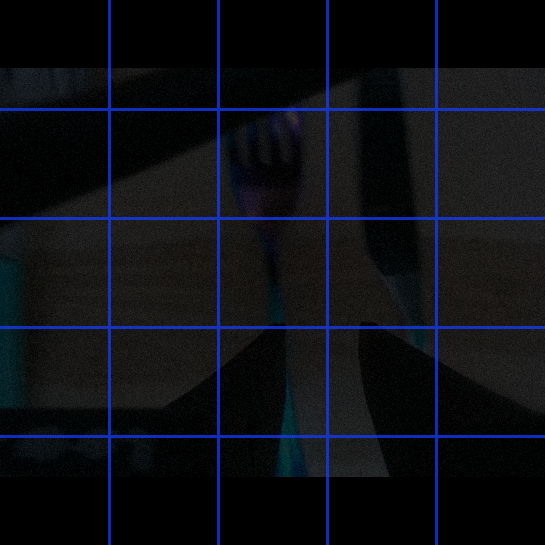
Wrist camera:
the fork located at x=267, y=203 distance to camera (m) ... 0.130
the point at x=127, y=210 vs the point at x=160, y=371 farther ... point at x=160, y=371
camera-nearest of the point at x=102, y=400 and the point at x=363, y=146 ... point at x=363, y=146
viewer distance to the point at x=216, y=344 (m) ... 0.153
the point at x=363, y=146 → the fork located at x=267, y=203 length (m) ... 0.038
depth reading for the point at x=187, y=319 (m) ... 0.149
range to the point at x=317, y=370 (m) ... 0.156
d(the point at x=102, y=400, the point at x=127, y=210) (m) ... 0.090
